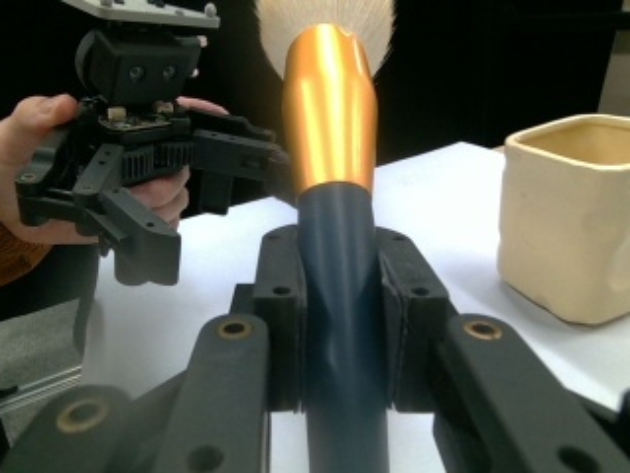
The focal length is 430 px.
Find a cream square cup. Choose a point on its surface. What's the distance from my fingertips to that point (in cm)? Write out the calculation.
Where the fingertips would meet: pixel (328, 260), depth ≈ 11.2 cm
Cream square cup: pixel (603, 178), depth ≈ 21.5 cm
Ahead = object depth - fingertip depth = 21.5 - 11.2 = 10.3 cm
Right of the fingertips ≈ 14.8 cm
Down from the fingertips ≈ -3.6 cm
Total distance = √(ahead² + right² + down²) = √(10.3² + 14.8² + (-3.6)²) = 18.4 cm
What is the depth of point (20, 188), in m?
0.16
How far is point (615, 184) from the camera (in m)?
0.21
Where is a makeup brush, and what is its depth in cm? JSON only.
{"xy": [331, 162], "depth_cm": 8.1}
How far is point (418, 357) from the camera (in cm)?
7.2
